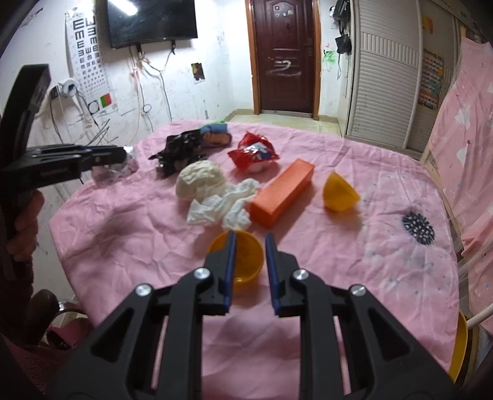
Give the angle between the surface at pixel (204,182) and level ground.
42°
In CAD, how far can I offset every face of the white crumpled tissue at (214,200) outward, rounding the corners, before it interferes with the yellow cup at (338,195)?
2.6 in
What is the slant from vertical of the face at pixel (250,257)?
52°
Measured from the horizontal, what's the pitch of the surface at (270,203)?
4°
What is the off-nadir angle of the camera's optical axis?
46°
